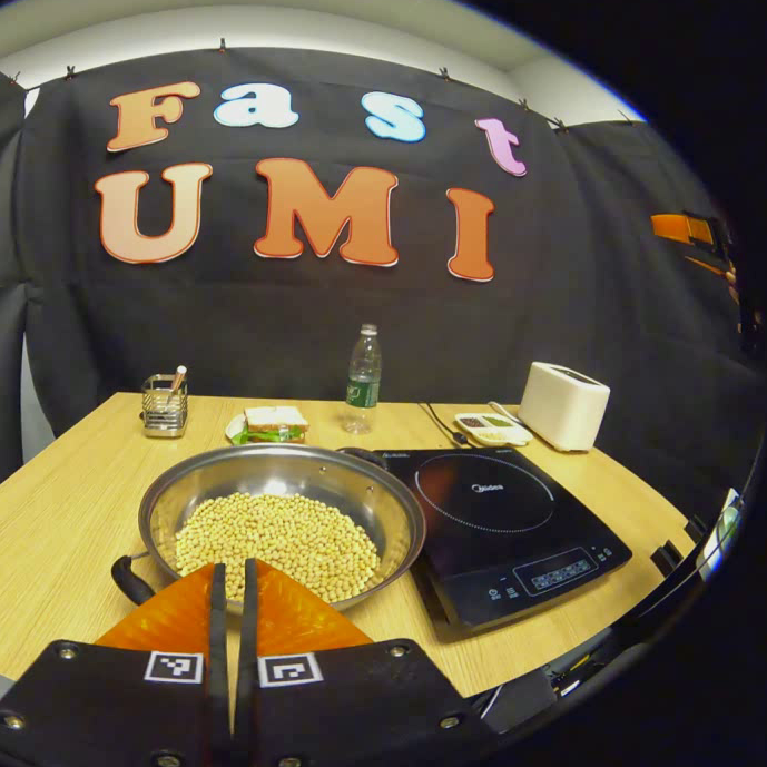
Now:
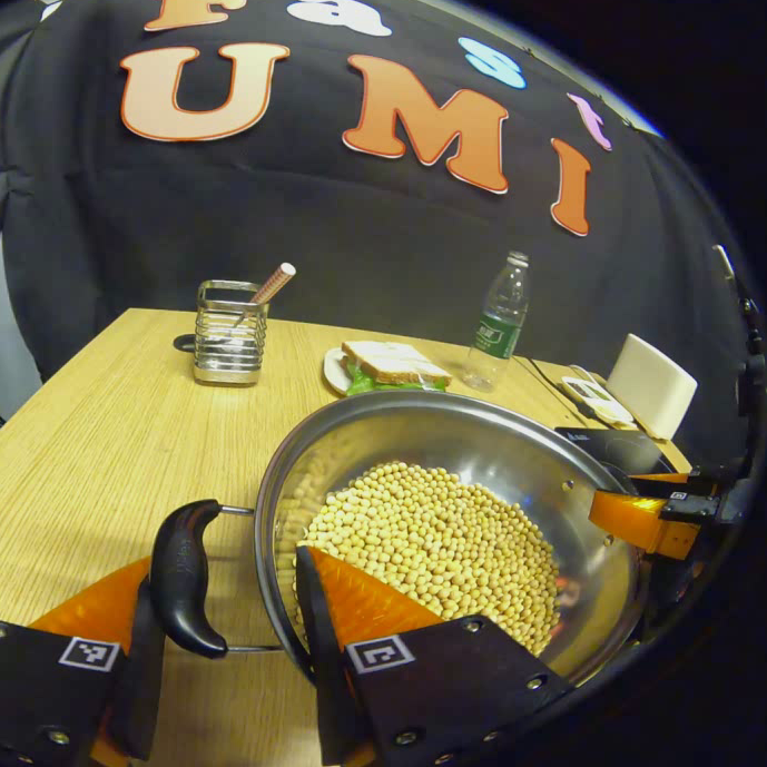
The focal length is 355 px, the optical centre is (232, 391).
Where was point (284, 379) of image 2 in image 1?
[200, 433]
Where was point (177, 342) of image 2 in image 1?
[141, 413]
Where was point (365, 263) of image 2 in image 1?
[285, 345]
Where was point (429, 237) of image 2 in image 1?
[333, 317]
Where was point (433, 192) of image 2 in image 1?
[330, 279]
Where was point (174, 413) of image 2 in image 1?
[124, 459]
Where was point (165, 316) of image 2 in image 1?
[138, 396]
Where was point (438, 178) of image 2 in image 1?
[333, 266]
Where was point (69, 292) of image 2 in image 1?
[78, 379]
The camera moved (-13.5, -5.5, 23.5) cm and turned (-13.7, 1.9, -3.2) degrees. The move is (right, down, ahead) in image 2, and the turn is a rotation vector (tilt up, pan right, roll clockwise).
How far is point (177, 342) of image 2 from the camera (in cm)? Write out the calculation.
Same point in image 1: (141, 413)
Lens distortion: too large to triangulate
Depth ≈ 45.5 cm
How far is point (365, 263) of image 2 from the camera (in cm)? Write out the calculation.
Same point in image 1: (285, 345)
Lens distortion: too large to triangulate
Depth ≈ 60.5 cm
